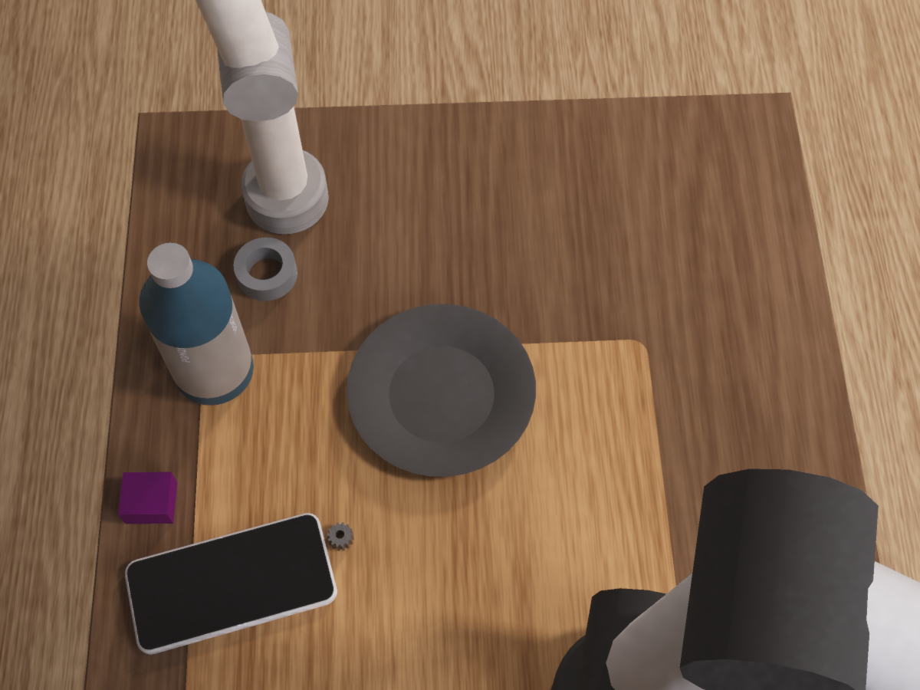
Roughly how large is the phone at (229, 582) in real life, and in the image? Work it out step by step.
Physical size ≈ 15.5 cm
Endpoints: (131, 610), (328, 556)
Size in the image = √((328 − 131)² + (610 − 556)²) = 204 px
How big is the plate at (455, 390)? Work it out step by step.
Physical size ≈ 15.5 cm
Endpoints: (346, 390), (535, 390)
Size in the image = 535 − 346 = 189 px
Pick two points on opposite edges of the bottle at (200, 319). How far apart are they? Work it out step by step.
Physical size ≈ 6.5 cm
Endpoints: (156, 342), (233, 303)
Size in the image = √((233 − 156)² + (342 − 303)²) = 86 px
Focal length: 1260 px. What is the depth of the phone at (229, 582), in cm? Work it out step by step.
Distance = focal length × physical size ÷ size in the image = 1260 × 15.5 ÷ 204 = 95.7 cm
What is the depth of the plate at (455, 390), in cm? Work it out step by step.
Distance = focal length × physical size ÷ size in the image = 1260 × 15.5 ÷ 189 = 103.3 cm
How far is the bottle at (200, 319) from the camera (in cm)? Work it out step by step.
Distance = focal length × physical size ÷ size in the image = 1260 × 6.5 ÷ 86 = 95.2 cm
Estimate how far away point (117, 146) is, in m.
2.02
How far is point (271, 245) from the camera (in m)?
1.09
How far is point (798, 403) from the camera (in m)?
1.04
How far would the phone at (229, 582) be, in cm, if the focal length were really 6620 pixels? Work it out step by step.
Distance = focal length × physical size ÷ size in the image = 6620 × 15.5 ÷ 204 = 503.0 cm
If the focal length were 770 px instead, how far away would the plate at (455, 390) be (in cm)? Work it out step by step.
Distance = focal length × physical size ÷ size in the image = 770 × 15.5 ÷ 189 = 63.1 cm
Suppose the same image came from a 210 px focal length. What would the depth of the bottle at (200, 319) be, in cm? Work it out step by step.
Distance = focal length × physical size ÷ size in the image = 210 × 6.5 ÷ 86 = 15.9 cm
